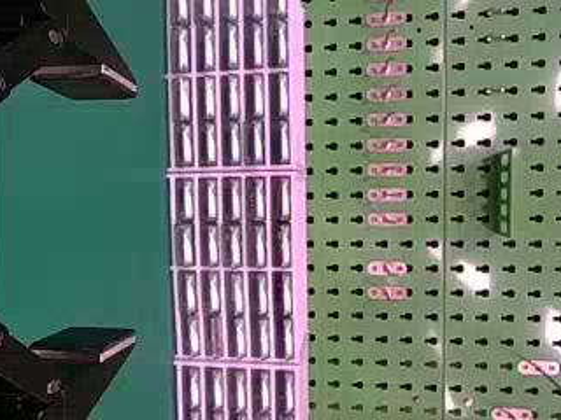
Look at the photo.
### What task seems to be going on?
Handling parts at a pegboard

### Say how far the spot at 504,193 is from the point at 312,153.
370 millimeters

### Taking 2000 millimeters as the threshold, is the point at 456,25 beyond it from the camera?
Nope

### the depth at the point at 134,177?
571 millimeters

### Is the spot at 504,193 at less than 300 millimeters from the camera?
Nope

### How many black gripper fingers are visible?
There are two black gripper fingers.

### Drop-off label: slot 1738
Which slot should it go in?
It should go in slot 1738.

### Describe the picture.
Two black gripper fingers sit at the left over a teal surface, beside a pink grid-like rack of shiny pieces and a green pegboard with small pink parts attached.

